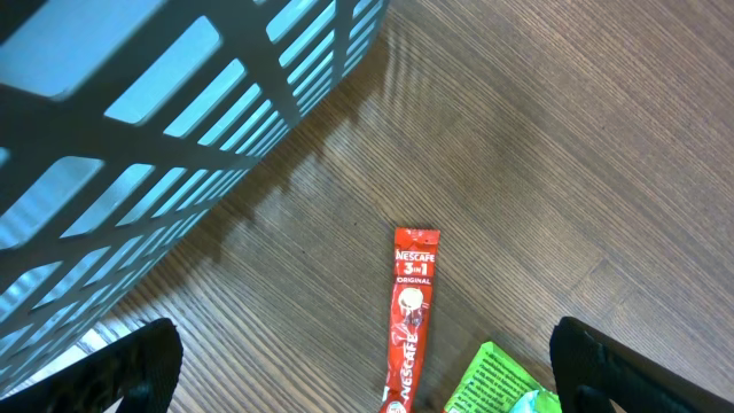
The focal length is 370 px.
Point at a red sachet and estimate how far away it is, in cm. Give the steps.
Location: (416, 241)
Edges: (391, 319), (427, 323)
Apparent size = √((427 − 391)² + (323 − 319)²) = 36 px
True size ≈ 2.8 cm
Depth = focal length × true size ÷ apparent size = 370 × 2.8 ÷ 36 = 28.8 cm
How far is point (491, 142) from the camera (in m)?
0.29
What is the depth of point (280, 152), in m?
0.29
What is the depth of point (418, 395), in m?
0.29
